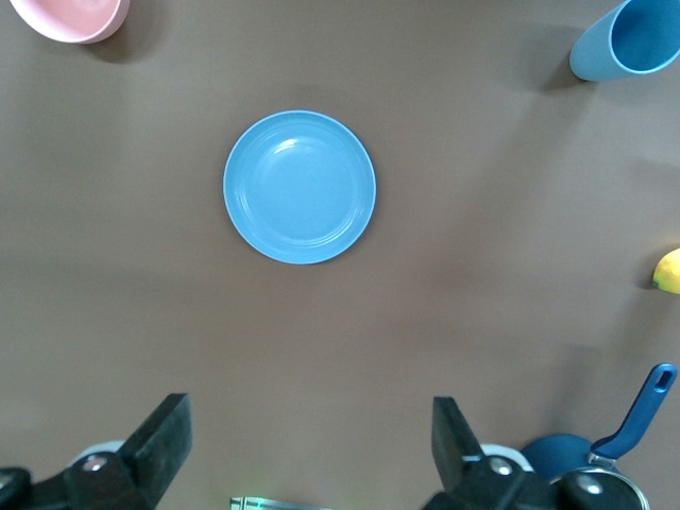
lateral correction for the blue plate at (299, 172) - 4.3 centimetres to the left.
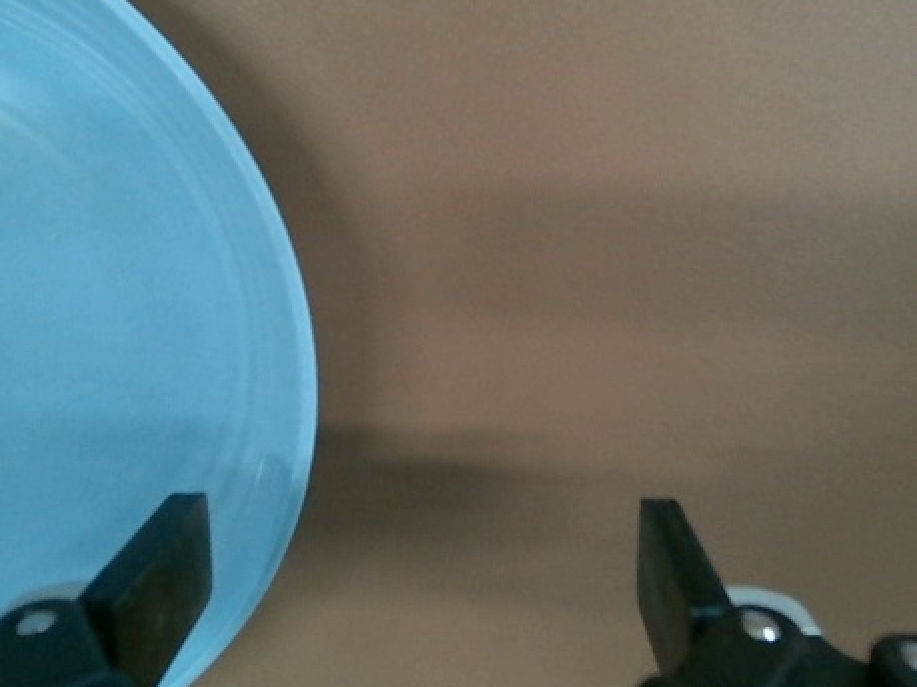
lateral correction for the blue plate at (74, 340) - 7.9 centimetres to the left.
